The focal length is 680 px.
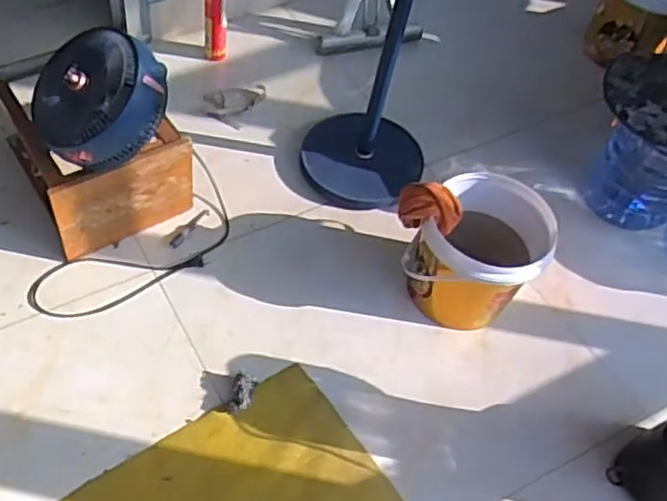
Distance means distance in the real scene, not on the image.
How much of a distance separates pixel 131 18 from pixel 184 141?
2.064 feet

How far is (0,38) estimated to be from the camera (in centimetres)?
176.3

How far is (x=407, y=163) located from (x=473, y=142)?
0.229 m

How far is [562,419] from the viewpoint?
1.418 metres

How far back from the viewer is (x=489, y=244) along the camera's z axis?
1633mm

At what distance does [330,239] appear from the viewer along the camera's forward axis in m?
1.673

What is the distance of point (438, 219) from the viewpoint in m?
1.386

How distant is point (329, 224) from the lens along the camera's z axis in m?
1.670

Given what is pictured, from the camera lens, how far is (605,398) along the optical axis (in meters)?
1.477

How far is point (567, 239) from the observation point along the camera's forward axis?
1.896 m

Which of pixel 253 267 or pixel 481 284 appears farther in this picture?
pixel 253 267

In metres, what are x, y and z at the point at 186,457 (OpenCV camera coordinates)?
(-0.275, 0.389, 1.246)

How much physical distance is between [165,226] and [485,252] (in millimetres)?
735

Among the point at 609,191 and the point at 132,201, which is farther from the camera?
the point at 609,191

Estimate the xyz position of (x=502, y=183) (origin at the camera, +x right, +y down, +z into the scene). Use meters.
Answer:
(0.375, -0.150, 1.642)

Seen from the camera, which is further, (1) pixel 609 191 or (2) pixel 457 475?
(1) pixel 609 191

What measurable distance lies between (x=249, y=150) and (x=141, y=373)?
675 millimetres

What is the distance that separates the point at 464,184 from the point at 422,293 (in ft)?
0.798

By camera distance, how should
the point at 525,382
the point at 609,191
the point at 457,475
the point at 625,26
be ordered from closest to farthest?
1. the point at 457,475
2. the point at 525,382
3. the point at 609,191
4. the point at 625,26

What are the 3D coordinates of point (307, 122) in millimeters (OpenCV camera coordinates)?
(-72, -333, 1808)

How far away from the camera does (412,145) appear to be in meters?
1.840

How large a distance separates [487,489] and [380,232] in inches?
24.46

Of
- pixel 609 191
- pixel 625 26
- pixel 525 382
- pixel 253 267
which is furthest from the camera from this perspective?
pixel 625 26
